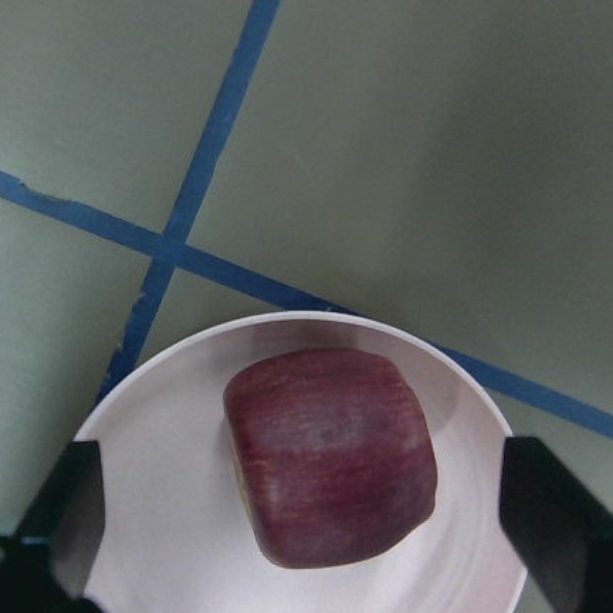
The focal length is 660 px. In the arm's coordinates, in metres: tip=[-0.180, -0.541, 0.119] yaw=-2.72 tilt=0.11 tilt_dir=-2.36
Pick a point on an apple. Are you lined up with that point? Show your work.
Apple: pixel (331, 454)
Where the gripper would land: (270, 381)
Offset right in the image ≈ 0.017 m
Offset up in the image ≈ -0.019 m
Image right, in the arm's axes = (cos(yaw), sin(yaw)) = (cos(-2.72), sin(-2.72)) = (-0.912, -0.409)
Image up, in the arm's axes = (-sin(yaw), cos(yaw)) = (0.409, -0.912)
Move = offset right · image right + offset up · image up = 0.017 · (-0.912, -0.409) + (-0.019) · (0.409, -0.912) = (-0.023, 0.010) m
Target = tip + move = (-0.180, -0.541) + (-0.023, 0.010) = (-0.203, -0.531) m
Distance to move = √((-0.023)² + 0.010²) = 0.025 m
Lined up (within 0.02 m)? 0.025 ≥ 0.02, so no
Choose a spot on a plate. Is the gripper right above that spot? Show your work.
Plate: pixel (153, 528)
Where the gripper would land: (270, 381)
Offset right in the image ≈ -0.044 m
Offset up in the image ≈ -0.077 m
Image right, in the arm's axes = (cos(yaw), sin(yaw)) = (cos(-2.72), sin(-2.72)) = (-0.912, -0.409)
Image up, in the arm's axes = (-sin(yaw), cos(yaw)) = (0.409, -0.912)
Move = offset right · image right + offset up · image up = -0.044 · (-0.912, -0.409) + (-0.077) · (0.409, -0.912) = (0.009, 0.088) m
Target = tip + move = (-0.180, -0.541) + (0.009, 0.088) = (-0.171, -0.453) m
Distance to move = √(0.009² + 0.088²) = 0.088 m
Lined up (within 0.02 m)? 0.088 ≥ 0.02, so no
